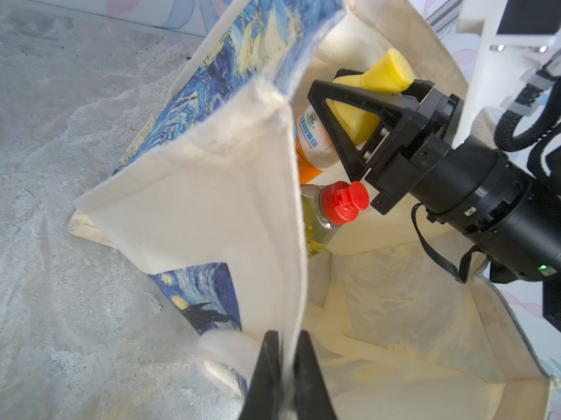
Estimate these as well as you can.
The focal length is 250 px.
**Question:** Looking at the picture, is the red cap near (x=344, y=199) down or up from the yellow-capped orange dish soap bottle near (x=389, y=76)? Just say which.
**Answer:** down

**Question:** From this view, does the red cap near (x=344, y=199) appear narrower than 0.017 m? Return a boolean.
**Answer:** false

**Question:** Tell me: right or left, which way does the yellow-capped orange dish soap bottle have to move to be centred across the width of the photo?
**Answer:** left

